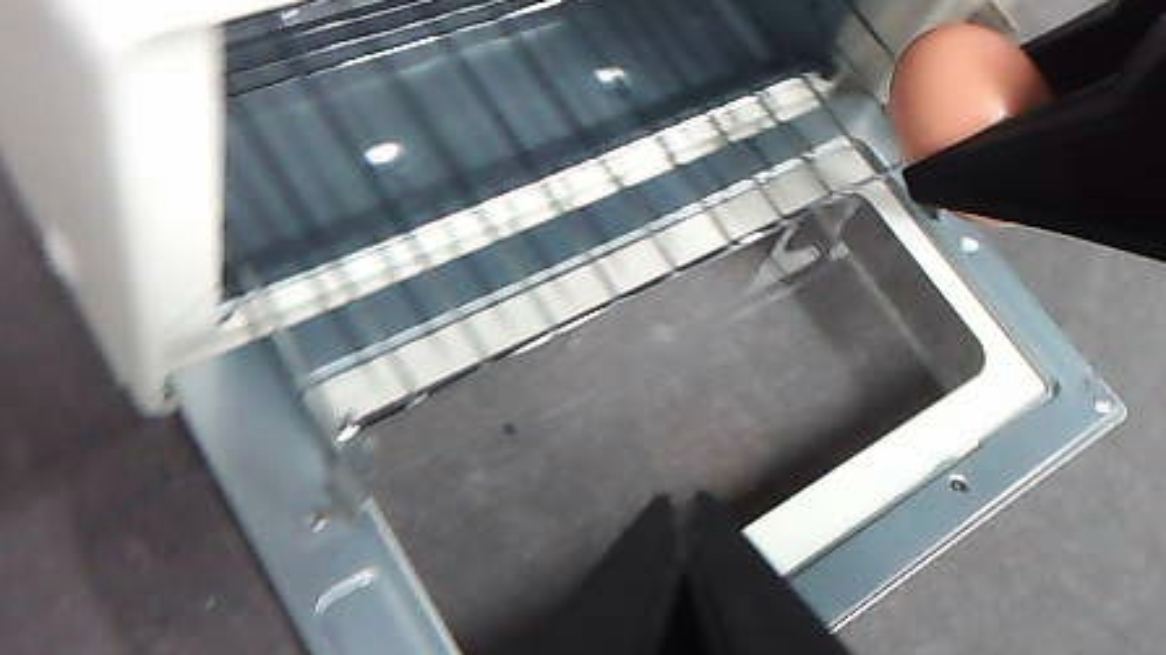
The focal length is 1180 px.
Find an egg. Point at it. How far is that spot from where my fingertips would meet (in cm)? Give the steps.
Where the fingertips would meet: pixel (695, 526), depth ≈ 12.3 cm
Egg: pixel (963, 76), depth ≈ 33.7 cm
Forward = object depth − fingertip depth = 33.7 − 12.3 = 21.4 cm
Right of the fingertips ≈ 7.8 cm
Down from the fingertips ≈ -7.7 cm
Total distance = √(forward² + right² + down²) = √(21.4² + 7.8² + (-7.7)²) = 24.0 cm
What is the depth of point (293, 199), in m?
0.405
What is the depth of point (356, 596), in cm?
33.3
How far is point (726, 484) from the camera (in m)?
0.424
